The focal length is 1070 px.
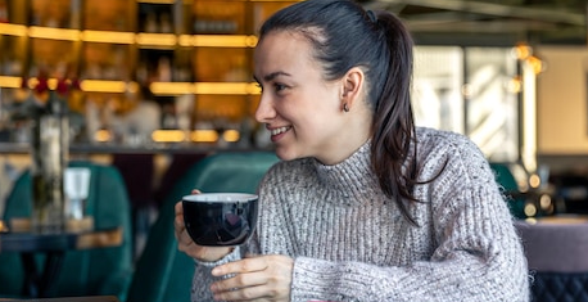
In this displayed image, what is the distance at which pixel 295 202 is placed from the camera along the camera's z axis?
167cm

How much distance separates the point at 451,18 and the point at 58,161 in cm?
1456

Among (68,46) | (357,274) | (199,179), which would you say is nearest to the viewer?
(357,274)

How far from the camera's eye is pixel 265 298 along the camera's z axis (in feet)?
4.42

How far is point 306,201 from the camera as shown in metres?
1.67

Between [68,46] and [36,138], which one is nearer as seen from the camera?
[36,138]

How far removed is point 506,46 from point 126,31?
950 centimetres

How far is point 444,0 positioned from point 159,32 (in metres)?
6.24

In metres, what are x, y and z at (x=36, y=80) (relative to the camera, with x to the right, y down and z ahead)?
(-0.96, -0.26, 3.98)

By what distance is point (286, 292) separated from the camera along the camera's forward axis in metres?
1.35

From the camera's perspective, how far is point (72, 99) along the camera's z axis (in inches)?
379

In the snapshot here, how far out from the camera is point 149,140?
9037 mm

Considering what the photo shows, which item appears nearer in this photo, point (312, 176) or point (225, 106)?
point (312, 176)

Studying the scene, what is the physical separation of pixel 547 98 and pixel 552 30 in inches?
57.8

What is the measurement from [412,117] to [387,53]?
11cm

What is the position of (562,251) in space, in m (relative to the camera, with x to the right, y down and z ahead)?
(0.64, 0.24, 2.57)

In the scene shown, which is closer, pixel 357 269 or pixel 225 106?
pixel 357 269

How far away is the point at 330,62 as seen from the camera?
5.12 feet

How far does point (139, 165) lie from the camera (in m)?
6.88

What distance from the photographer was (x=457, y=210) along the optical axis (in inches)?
58.5

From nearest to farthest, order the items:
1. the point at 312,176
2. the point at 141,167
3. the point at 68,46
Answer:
1. the point at 312,176
2. the point at 141,167
3. the point at 68,46

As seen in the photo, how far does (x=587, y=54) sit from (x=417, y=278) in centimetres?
1789

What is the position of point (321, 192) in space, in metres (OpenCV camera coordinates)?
(0.04, 0.06, 1.66)
